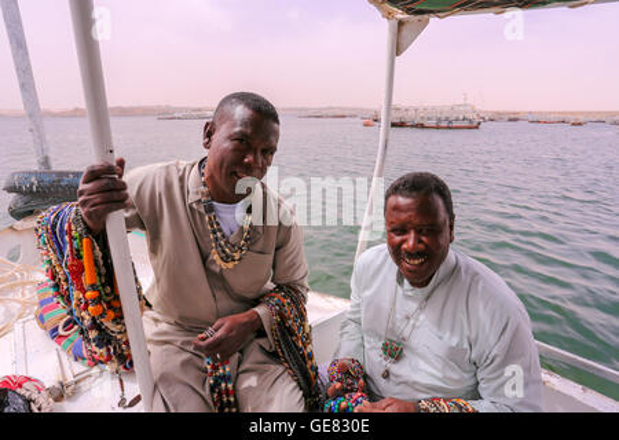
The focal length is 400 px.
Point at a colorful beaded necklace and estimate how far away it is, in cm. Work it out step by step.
Position in the image: (216, 233)
Edges: (200, 164), (235, 264)
Size in pixels = √((235 − 200)² + (264 − 164)²) = 106 px
True size ≈ 24.1 cm
Depth = focal length × true size ÷ size in pixels = 400 × 24.1 ÷ 106 = 90.9 cm
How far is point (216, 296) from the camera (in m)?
0.940
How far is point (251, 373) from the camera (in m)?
0.918
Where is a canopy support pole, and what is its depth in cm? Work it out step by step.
Position in the image: (394, 50)
Edges: (355, 259), (405, 19)
Size in pixels = √((405 − 355)² + (259 − 19)²) = 245 px
True size ≈ 77.9 cm
Depth = focal length × true size ÷ size in pixels = 400 × 77.9 ÷ 245 = 127.2 cm
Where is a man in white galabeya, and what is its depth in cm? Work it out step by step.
Position in the image: (436, 316)
Edges: (387, 193), (478, 410)
Size in pixels = √((478 − 387)² + (410 − 193)²) = 235 px
True size ≈ 49.8 cm
Depth = focal length × true size ÷ size in pixels = 400 × 49.8 ÷ 235 = 84.8 cm
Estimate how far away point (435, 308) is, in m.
0.872
